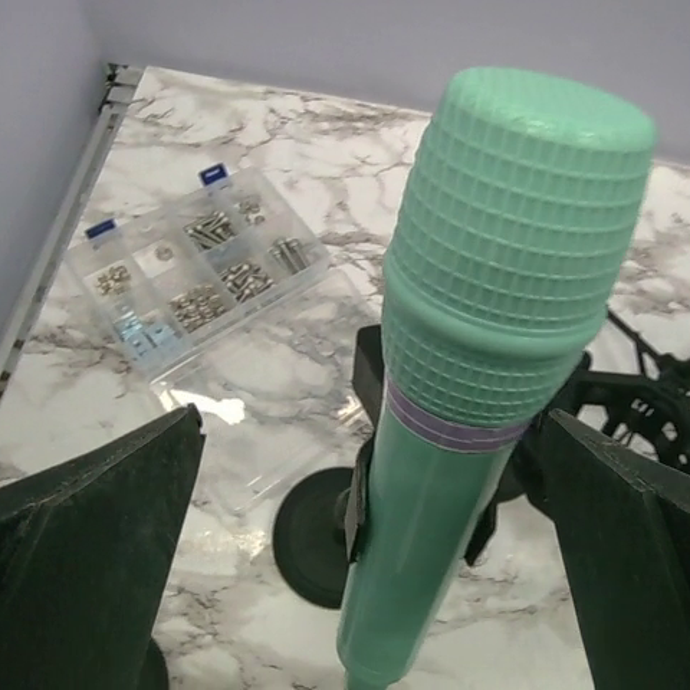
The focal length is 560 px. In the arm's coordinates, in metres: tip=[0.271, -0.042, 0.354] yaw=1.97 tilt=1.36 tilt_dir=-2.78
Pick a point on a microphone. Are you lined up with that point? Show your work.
Microphone: at (525, 187)
Spot straight below the gripper: (369, 422)
Gap right in the image ~ 0.015 m
Gap up in the image ~ 0.012 m
Image right, in the arm's axes = (cos(yaw), sin(yaw)) = (cos(1.97), sin(1.97)) = (-0.389, 0.921)
Image up, in the arm's axes = (-sin(yaw), cos(yaw)) = (-0.921, -0.389)
Move = gap right * image right + gap up * image up = 0.015 * (-0.389, 0.921) + 0.012 * (-0.921, -0.389) = (-0.017, 0.009) m
Target = tip + move = (0.271, -0.042) + (-0.017, 0.009) = (0.254, -0.033) m
Distance to move = sqrt((-0.017)**2 + 0.009**2) = 0.019 m
Lined up (within 0.02 m)? 0.019 < 0.02, so yes
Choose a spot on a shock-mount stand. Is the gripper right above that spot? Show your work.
Shock-mount stand: at (321, 532)
Spot straight below the gripper: (369, 422)
Gap right in the image ~ 0.003 m
Gap up in the image ~ 0.027 m, after correcting for the viewing angle (in raw pixels, the point is below the landing spot)
Image right, in the arm's axes = (cos(yaw), sin(yaw)) = (cos(1.97), sin(1.97)) = (-0.389, 0.921)
Image up, in the arm's axes = (-sin(yaw), cos(yaw)) = (-0.921, -0.389)
Move = gap right * image right + gap up * image up = 0.003 * (-0.389, 0.921) + 0.027 * (-0.921, -0.389) = (-0.026, -0.008) m
Target = tip + move = (0.271, -0.042) + (-0.026, -0.008) = (0.245, -0.050) m
Distance to move = sqrt((-0.026)**2 + (-0.008)**2) = 0.027 m
Lined up (within 0.02 m)? 0.027 >= 0.02, so no
